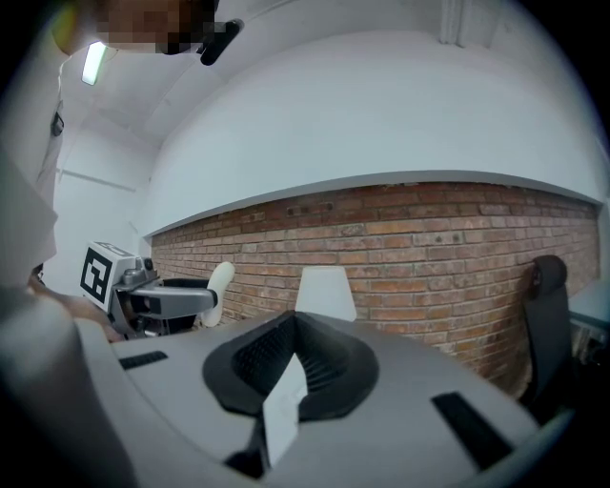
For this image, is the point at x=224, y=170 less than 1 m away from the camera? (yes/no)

Yes

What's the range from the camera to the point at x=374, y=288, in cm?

51.2 cm

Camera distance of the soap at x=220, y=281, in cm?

17.1 cm

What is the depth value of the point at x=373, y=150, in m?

0.426 m

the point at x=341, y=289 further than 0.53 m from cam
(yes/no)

No

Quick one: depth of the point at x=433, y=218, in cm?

44.2 cm

